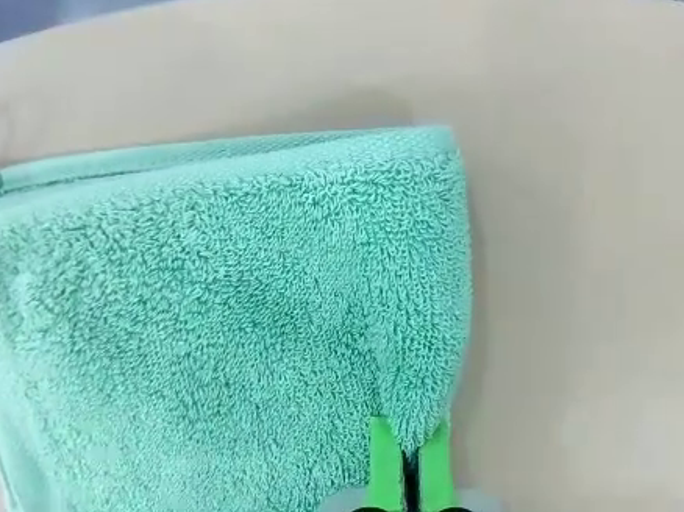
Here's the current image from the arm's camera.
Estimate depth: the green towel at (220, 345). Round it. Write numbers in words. Fourteen centimetres.
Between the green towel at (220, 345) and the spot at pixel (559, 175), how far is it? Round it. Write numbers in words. Eleven centimetres.
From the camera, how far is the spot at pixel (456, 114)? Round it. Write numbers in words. Fifteen centimetres.
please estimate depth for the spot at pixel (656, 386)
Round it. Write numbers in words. Sixteen centimetres.
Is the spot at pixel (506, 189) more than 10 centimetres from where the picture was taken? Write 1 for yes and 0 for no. 1
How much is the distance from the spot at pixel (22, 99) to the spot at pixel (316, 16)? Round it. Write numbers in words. Ten centimetres.
